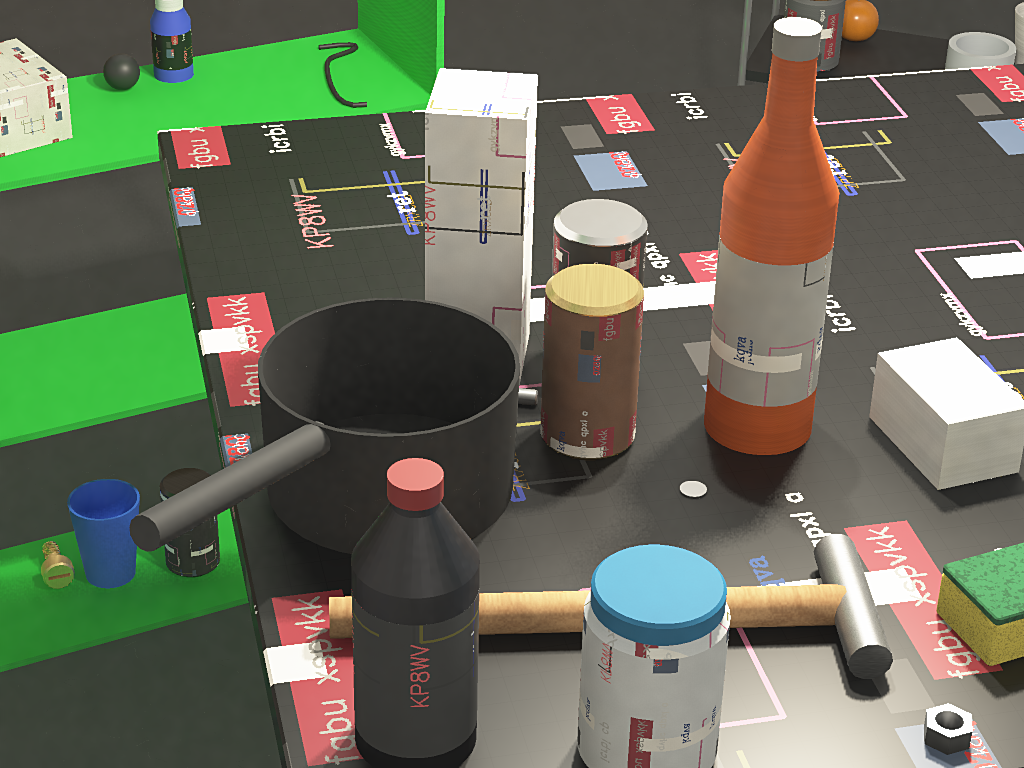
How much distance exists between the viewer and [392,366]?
1.490 meters

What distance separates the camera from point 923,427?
1.455 m

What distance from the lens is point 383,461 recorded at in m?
1.333

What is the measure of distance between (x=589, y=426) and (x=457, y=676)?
0.317 metres

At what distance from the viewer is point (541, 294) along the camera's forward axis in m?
1.663

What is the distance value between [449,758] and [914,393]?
44.8 cm

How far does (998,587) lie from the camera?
130.1 cm

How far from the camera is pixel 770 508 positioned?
1.430 m

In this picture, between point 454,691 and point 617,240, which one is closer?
point 454,691

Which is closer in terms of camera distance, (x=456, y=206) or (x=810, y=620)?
(x=810, y=620)

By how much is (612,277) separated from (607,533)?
0.569ft

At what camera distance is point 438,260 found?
59.16 inches

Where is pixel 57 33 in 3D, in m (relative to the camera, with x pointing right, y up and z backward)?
(-0.847, 0.653, -4.002)

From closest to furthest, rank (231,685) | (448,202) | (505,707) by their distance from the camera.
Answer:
(505,707) < (448,202) < (231,685)

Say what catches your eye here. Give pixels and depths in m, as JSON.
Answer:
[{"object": "pot", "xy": [367, 391], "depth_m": 1.497}, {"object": "jar", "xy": [653, 660], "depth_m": 1.140}]

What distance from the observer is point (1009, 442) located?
145.3 cm

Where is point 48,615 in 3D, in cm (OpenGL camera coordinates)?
(-54.9, -27.4, -254.3)

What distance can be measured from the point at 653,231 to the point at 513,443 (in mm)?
400
